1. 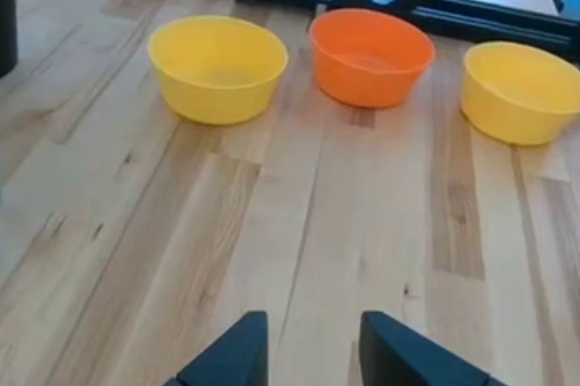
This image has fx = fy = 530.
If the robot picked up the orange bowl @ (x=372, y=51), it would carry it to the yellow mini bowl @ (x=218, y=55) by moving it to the left in the frame.
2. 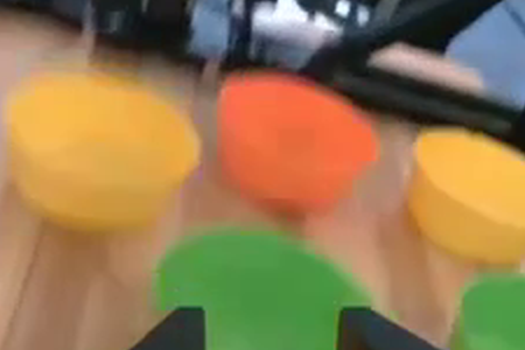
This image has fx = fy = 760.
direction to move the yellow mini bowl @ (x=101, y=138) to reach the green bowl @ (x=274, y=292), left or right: right
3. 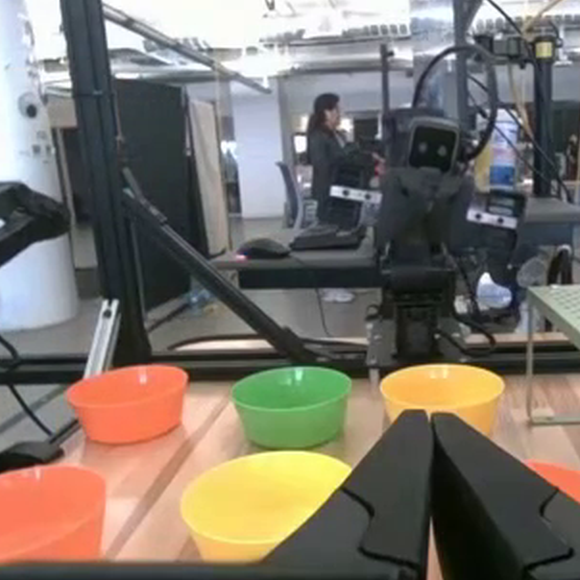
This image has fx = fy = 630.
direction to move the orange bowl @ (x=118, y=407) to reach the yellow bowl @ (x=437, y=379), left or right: right
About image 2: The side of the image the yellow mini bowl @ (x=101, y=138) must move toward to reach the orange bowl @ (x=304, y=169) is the right.
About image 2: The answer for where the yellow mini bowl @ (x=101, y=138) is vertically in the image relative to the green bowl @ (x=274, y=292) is up.
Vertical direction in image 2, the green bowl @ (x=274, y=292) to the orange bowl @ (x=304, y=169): up.
